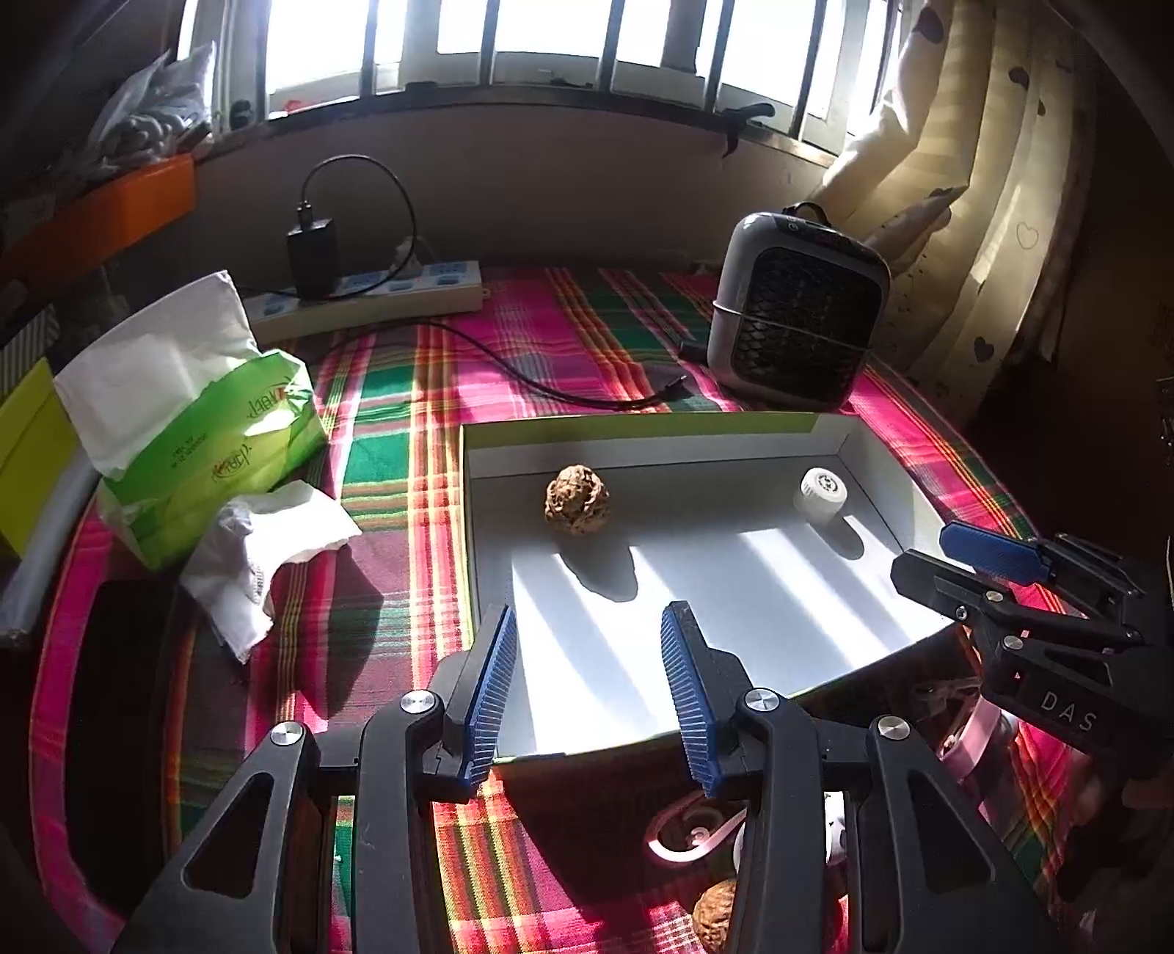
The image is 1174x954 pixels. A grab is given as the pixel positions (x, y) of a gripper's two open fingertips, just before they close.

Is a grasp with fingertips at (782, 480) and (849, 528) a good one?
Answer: Yes

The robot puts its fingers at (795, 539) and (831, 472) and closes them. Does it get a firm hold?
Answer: Yes

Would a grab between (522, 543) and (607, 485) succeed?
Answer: Yes

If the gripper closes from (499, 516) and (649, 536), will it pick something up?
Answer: Yes

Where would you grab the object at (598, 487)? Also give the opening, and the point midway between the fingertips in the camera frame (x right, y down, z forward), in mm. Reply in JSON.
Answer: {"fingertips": [[522, 513], [627, 527]], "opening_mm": 48, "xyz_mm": [-5, 9, 204]}

